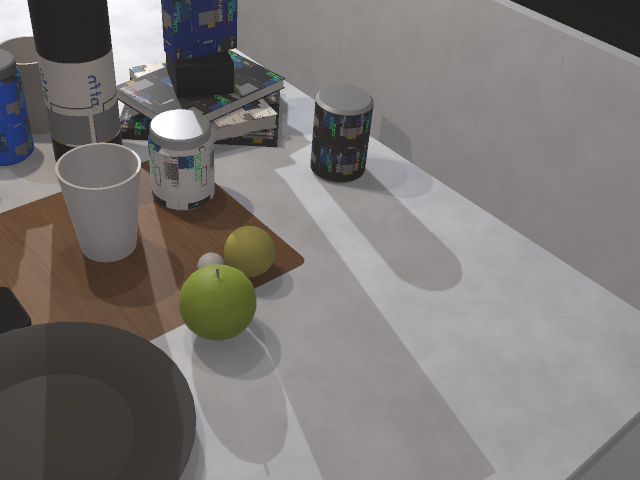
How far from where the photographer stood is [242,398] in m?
0.73

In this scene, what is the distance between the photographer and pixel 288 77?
1400 millimetres

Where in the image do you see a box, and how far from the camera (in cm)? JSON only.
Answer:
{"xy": [202, 75], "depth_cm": 103.5}

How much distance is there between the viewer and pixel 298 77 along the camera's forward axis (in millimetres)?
1376

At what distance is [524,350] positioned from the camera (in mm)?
808

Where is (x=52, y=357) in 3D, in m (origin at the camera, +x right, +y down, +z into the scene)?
(-0.258, 0.113, 0.742)

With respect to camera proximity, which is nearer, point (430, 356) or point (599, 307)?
point (430, 356)

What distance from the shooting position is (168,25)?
39.61 inches

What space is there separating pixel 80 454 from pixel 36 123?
536 millimetres

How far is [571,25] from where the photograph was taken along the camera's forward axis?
3.50m

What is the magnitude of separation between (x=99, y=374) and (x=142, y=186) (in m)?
0.31

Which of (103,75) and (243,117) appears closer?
(103,75)

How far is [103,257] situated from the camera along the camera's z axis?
859 millimetres

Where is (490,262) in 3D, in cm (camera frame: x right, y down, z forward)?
(20.2, 2.7, 91.5)

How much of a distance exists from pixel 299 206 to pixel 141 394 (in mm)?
345

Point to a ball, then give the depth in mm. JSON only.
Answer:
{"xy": [249, 250], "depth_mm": 826}

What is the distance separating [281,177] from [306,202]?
6.2cm

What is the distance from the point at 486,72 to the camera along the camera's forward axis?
1047mm

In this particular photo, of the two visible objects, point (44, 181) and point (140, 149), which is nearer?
point (44, 181)
